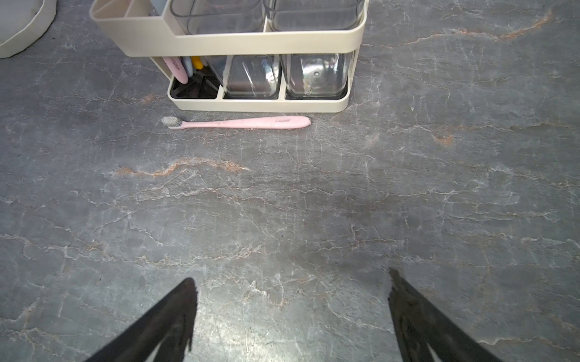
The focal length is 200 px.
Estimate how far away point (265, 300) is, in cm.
19.6
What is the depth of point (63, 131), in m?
0.29
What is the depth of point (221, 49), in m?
0.18
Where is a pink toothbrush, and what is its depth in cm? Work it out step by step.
Location: (281, 122)
Endpoints: (163, 123), (310, 122)
Apparent size = sqrt((310 - 163)^2 + (123 - 122)^2) = 147 px
Actual size ≈ 18.2 cm
Distance from the camera = focal length * actual size / apparent size = 200 * 18.2 / 147 = 24.8 cm
